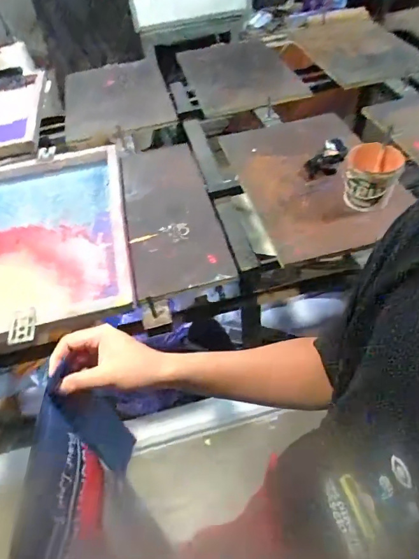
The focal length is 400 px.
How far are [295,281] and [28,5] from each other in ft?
6.591

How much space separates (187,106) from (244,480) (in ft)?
6.147

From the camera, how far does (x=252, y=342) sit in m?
1.708

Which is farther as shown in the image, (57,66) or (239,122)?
(57,66)

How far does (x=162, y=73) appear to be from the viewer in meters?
1.913

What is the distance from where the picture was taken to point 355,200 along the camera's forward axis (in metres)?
1.018

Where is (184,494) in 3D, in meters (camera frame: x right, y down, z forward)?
(-0.092, 0.785, 1.464)

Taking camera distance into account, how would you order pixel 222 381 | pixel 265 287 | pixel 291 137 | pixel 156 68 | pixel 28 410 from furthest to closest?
pixel 156 68 > pixel 28 410 > pixel 291 137 > pixel 265 287 > pixel 222 381

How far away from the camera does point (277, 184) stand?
3.689 feet

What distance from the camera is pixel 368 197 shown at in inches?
39.92

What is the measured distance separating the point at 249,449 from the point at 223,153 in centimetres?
113.7

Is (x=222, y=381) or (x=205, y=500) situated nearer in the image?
(x=222, y=381)

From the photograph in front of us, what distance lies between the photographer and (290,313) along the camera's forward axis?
5.462 ft

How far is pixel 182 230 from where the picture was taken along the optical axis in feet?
3.505

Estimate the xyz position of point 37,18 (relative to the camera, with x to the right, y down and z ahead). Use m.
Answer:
(-0.919, -1.395, 2.141)

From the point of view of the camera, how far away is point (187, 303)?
1.090m

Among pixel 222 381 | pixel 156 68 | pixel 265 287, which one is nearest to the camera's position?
pixel 222 381

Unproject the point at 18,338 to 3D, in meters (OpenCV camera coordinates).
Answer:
(-0.387, 0.120, 0.814)

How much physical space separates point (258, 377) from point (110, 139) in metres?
1.202

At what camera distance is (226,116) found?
1457 millimetres

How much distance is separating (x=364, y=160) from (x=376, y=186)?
0.311 feet

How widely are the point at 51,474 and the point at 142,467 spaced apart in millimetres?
566

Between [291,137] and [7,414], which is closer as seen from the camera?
[291,137]
